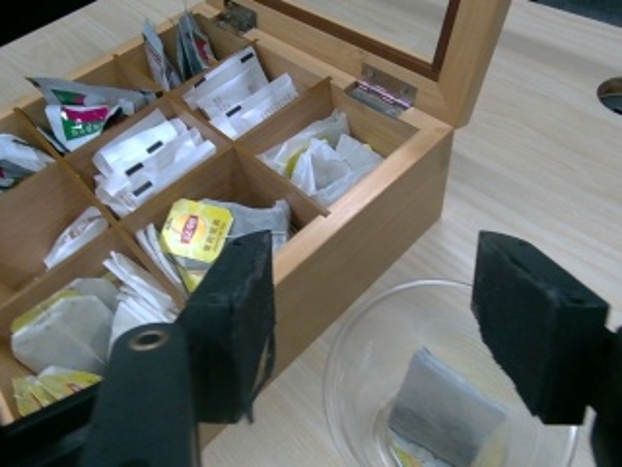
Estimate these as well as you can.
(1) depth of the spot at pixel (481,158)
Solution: I'd estimate 29 cm.
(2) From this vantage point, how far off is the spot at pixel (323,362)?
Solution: It's about 22 cm away.
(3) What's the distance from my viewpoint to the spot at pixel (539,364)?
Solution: I'd say 7 cm.
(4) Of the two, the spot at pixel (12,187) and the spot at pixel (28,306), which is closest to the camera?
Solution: The spot at pixel (28,306), by the look of it.
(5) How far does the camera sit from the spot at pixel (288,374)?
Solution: 22 cm, roughly.
